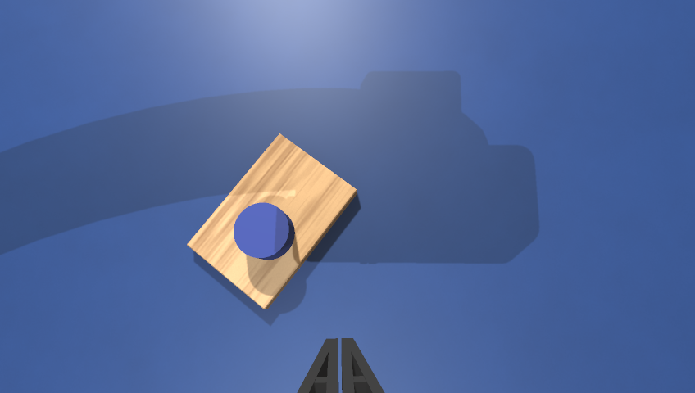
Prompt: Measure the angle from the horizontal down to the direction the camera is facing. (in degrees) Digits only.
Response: 77

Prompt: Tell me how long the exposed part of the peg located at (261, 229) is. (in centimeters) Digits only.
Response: 1.7

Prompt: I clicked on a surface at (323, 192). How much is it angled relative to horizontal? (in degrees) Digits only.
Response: 0

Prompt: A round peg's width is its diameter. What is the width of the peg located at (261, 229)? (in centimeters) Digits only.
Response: 2.9

